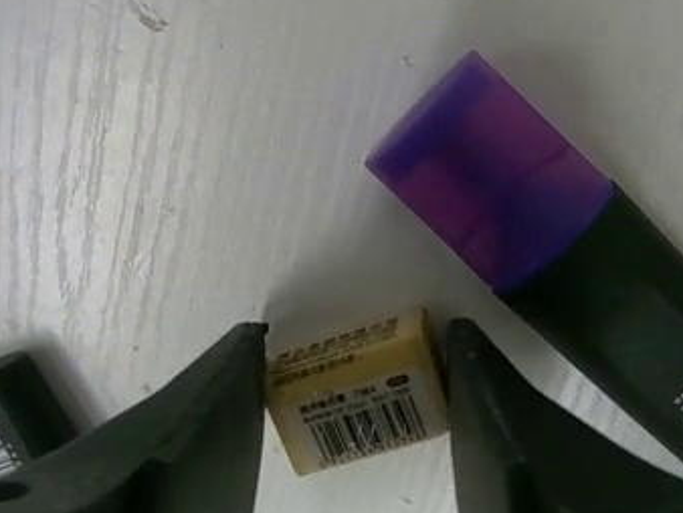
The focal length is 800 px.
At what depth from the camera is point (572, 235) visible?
0.409 feet

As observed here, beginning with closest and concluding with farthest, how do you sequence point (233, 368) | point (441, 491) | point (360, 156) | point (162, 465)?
1. point (162, 465)
2. point (233, 368)
3. point (360, 156)
4. point (441, 491)

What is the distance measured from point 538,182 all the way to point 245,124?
5.2cm

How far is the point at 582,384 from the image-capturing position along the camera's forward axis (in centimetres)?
14.9

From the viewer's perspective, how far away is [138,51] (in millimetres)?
138

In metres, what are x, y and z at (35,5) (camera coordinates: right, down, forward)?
(-0.052, -0.043, 0.138)

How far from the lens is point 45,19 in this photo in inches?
5.45

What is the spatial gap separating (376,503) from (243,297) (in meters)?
0.051

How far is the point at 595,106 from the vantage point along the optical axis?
131mm

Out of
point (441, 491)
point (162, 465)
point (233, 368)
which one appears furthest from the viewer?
point (441, 491)

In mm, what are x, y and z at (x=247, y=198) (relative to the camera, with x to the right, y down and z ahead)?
(-17, -10, 145)

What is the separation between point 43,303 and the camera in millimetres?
157

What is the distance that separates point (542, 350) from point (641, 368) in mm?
20

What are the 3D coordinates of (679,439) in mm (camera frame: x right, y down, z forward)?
(60, 32, 139)

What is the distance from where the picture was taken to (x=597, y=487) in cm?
7.2

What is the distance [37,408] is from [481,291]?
8.8 cm

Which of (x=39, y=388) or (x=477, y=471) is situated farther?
(x=39, y=388)

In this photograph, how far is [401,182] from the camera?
12.8 cm

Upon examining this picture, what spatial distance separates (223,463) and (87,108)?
0.071 meters

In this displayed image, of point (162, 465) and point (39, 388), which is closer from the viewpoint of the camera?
point (162, 465)

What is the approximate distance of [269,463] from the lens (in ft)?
0.535

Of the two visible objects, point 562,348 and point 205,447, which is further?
point 562,348
